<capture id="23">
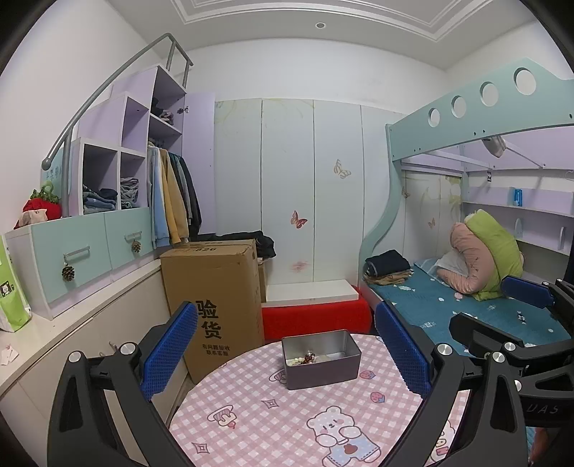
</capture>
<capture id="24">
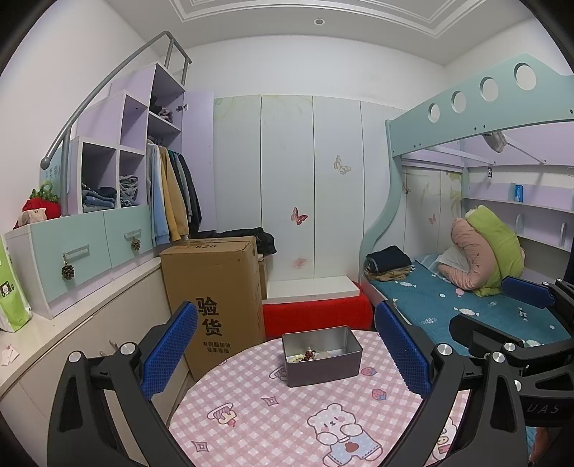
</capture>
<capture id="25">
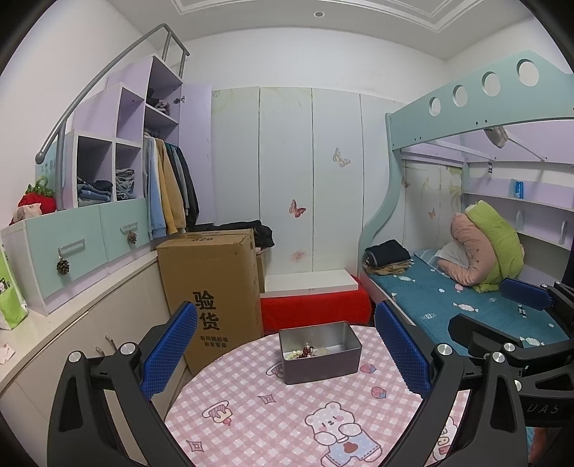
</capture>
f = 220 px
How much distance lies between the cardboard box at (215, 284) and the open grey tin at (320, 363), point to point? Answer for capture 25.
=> I'd say 0.737 m.
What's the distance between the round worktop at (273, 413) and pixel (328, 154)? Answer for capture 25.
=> The distance is about 1.630 m.
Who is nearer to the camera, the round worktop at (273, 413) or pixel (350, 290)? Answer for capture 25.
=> The round worktop at (273, 413) is closer to the camera.
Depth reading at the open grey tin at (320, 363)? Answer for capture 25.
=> Roughly 0.343 m from the viewpoint.
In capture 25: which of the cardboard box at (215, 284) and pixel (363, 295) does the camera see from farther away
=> Pixel (363, 295) is the farther one.
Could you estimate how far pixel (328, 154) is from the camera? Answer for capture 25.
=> It's 1.577 m away.
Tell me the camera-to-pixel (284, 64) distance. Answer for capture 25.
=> Approximately 1.389 m.
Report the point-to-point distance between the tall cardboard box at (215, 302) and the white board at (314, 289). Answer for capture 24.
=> Close to 0.789 m.
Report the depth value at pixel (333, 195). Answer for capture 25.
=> That's 1.651 m.
